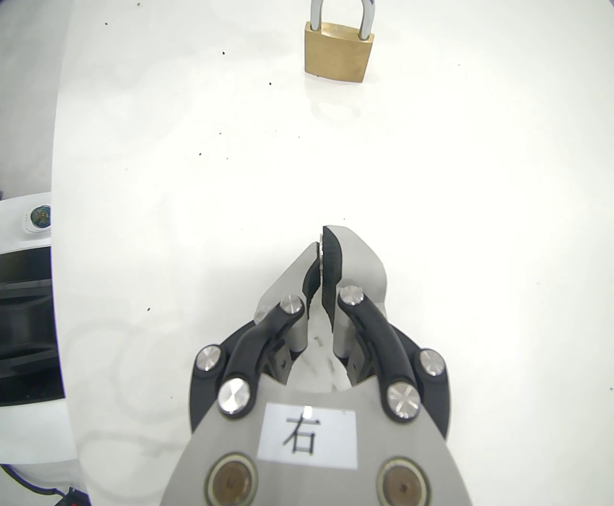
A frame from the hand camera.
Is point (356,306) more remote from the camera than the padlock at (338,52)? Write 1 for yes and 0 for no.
0
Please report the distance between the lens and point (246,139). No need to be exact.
0.15m.
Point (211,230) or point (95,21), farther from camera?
Point (95,21).
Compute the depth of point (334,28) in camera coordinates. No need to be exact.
0.14m.
